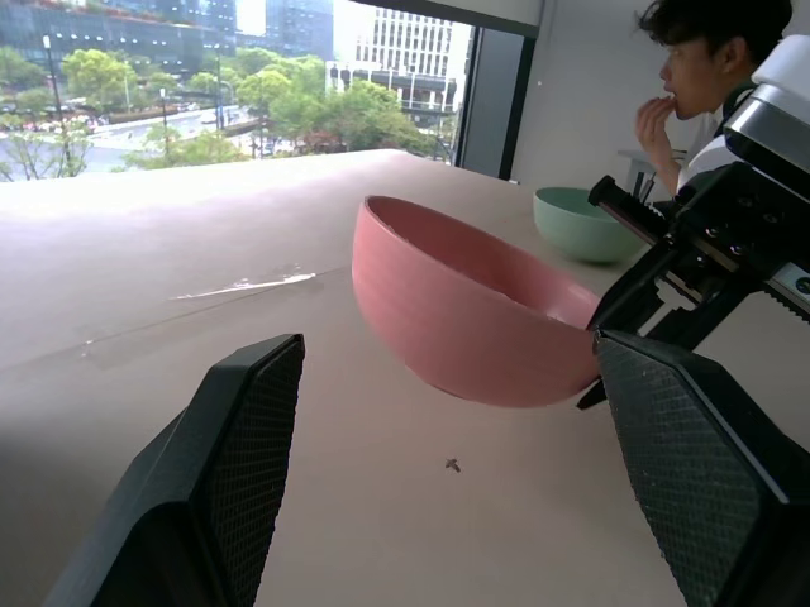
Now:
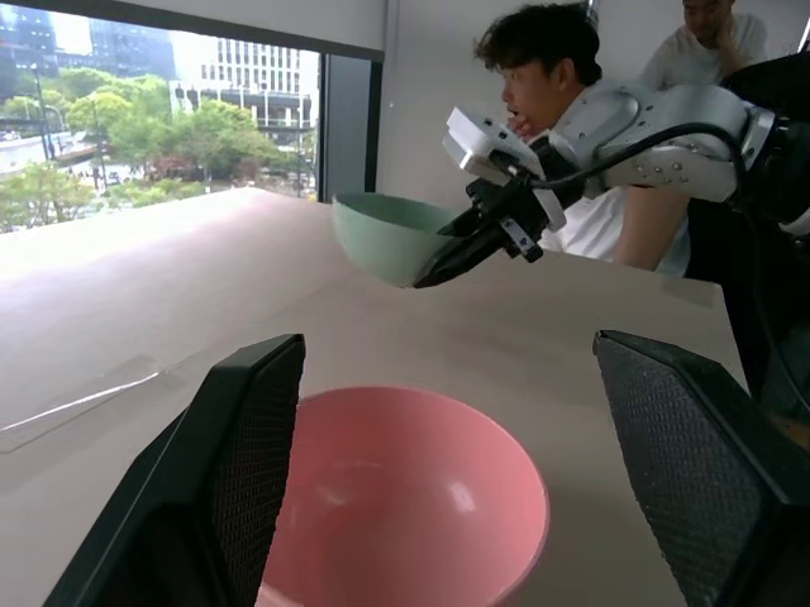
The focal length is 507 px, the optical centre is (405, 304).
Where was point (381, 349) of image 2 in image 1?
hidden
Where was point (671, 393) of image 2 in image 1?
on the gripper
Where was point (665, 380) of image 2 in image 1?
on the gripper
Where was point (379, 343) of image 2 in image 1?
hidden
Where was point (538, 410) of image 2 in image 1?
hidden
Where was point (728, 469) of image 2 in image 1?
on the gripper
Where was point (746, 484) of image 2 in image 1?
on the gripper
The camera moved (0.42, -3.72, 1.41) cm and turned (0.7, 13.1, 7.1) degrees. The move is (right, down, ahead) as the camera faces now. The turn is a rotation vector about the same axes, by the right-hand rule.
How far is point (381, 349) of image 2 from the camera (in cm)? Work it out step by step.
Match in image 1: hidden, so can't triangulate
Estimated depth: about 41.1 cm
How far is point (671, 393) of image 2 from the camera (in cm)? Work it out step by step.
Match in image 1: it moves with the camera, so can't triangulate
Estimated depth: about 7.5 cm
